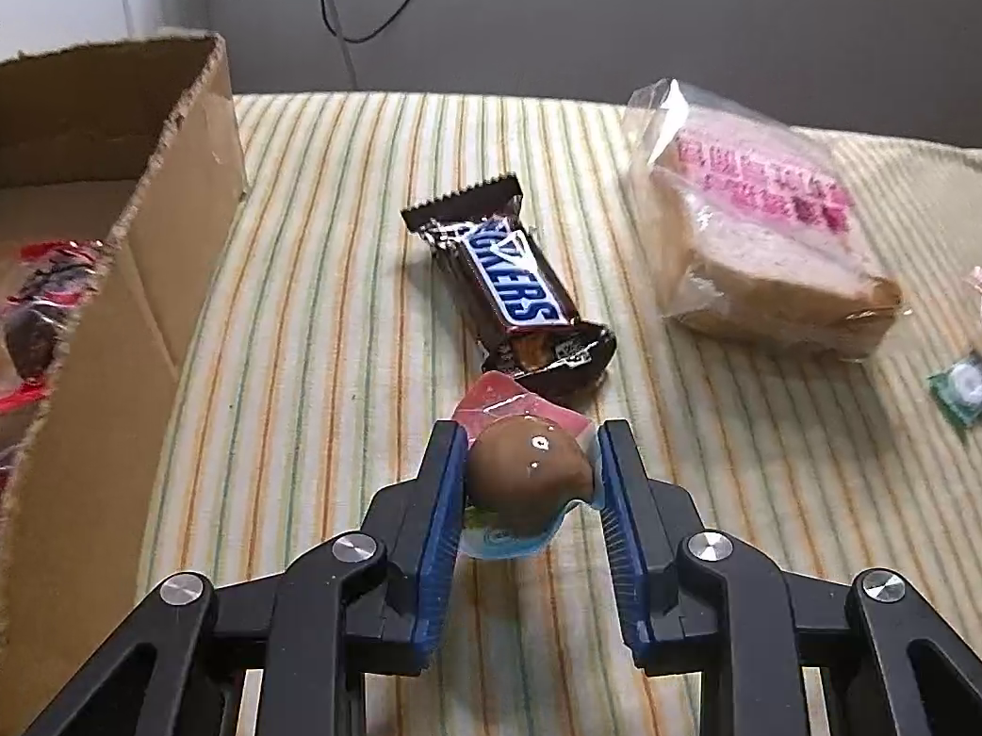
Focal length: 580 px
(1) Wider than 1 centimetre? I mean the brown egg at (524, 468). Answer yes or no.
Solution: yes
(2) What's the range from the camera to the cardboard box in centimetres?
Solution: 18.9 centimetres
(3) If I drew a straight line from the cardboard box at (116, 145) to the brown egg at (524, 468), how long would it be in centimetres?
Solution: 21.0 centimetres
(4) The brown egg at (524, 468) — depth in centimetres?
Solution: 10.6 centimetres
